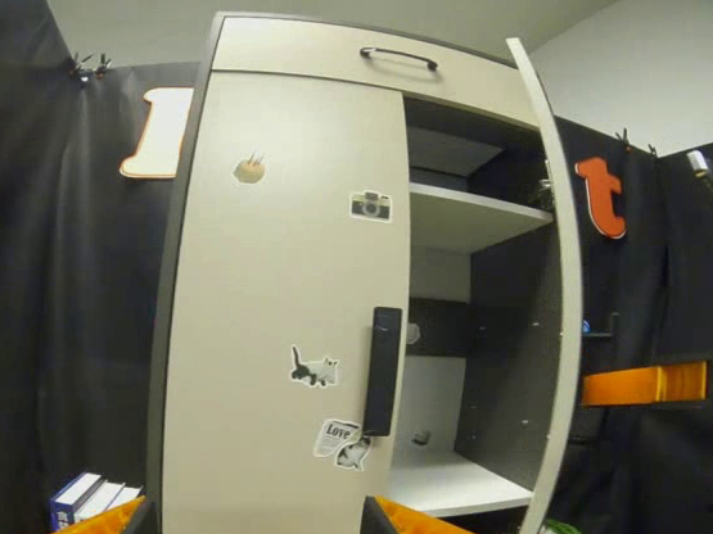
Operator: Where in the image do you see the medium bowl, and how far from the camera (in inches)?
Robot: not in this picture
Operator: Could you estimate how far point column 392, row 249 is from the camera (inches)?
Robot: 18
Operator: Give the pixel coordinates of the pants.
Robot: no pants in view
